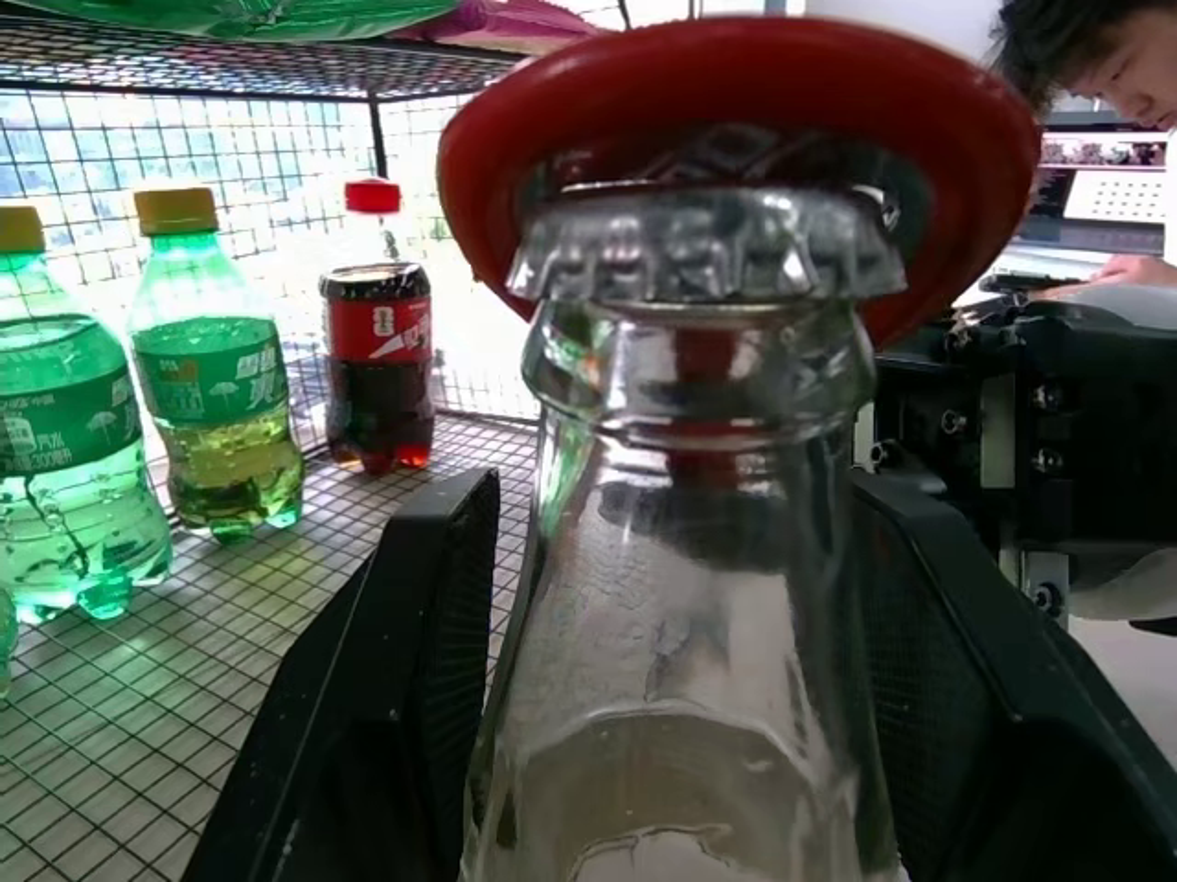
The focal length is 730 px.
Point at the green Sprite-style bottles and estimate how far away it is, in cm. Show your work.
Position in the image: (212, 379)
Endpoints: (173, 191), (244, 533)
Size in pixels = sqrt((244 - 173)^2 + (533 - 191)^2) = 349 px
Real size ≈ 15.7 cm
Distance from the camera = focal length * real size / size in pixels = 730 * 15.7 / 349 = 32.8 cm
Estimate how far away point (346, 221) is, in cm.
38.9
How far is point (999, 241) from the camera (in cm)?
7.1
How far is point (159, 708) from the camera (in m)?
0.250
